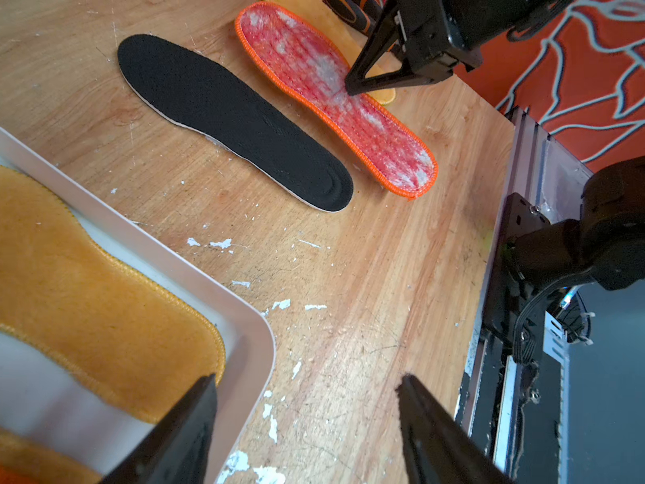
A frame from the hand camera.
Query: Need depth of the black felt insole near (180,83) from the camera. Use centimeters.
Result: 24.1 cm
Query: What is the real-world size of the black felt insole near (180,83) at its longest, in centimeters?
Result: 23.8 cm
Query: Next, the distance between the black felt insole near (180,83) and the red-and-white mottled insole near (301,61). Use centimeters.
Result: 13.0 cm
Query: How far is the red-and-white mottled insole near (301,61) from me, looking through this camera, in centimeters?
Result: 29.4 cm
